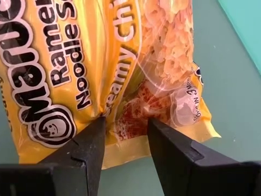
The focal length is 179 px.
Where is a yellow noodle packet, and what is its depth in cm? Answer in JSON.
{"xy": [98, 65], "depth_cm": 8.3}
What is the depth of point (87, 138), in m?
0.08
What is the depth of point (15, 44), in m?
0.07
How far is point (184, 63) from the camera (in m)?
0.09
